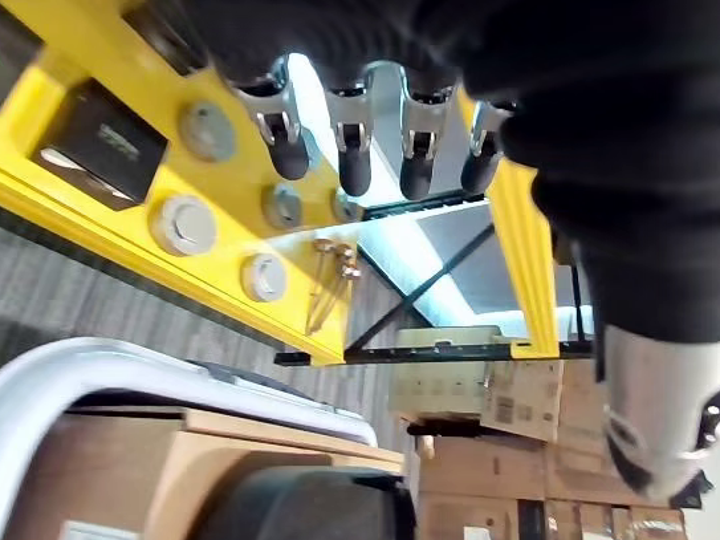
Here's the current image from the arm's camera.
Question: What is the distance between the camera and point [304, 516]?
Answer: 228 millimetres.

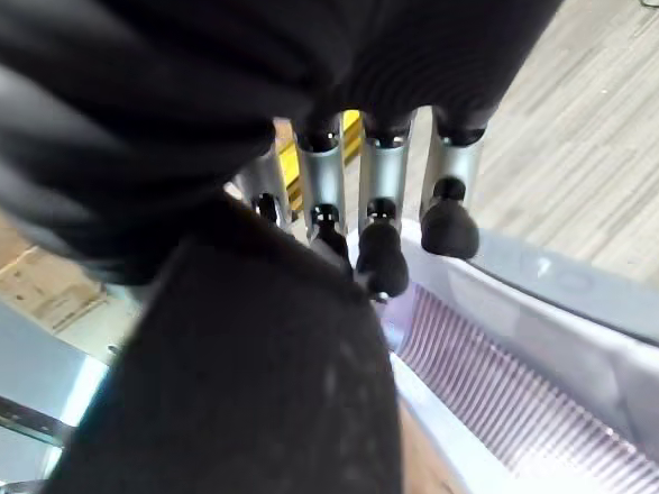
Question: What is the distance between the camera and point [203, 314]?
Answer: 62 millimetres.

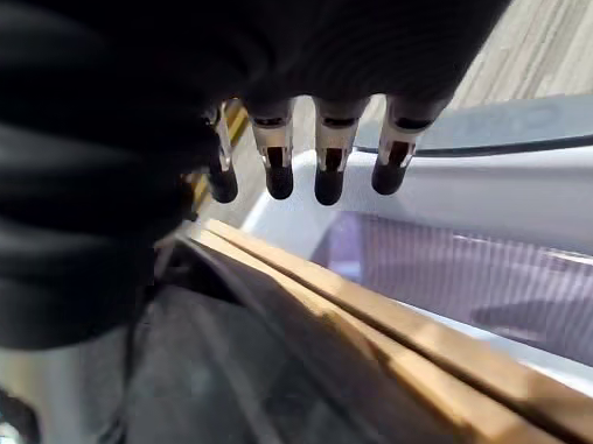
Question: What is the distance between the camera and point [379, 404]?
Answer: 110 millimetres.

